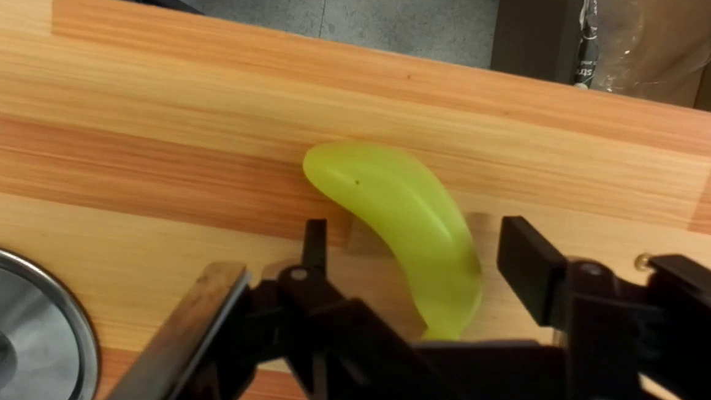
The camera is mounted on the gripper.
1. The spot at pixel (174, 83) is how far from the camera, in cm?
Around 15.9 centimeters.
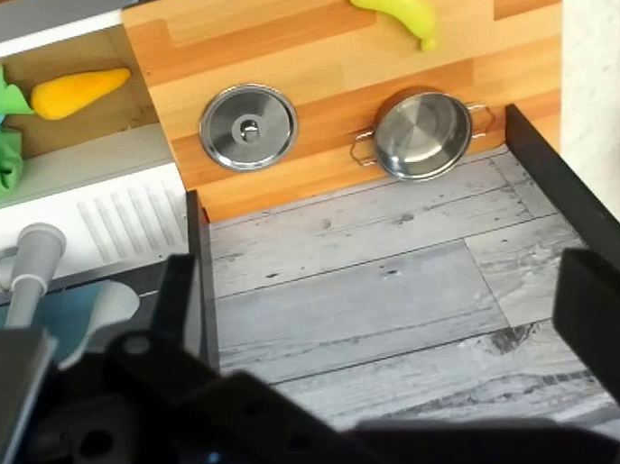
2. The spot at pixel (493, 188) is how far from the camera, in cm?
Around 70.1 centimeters.
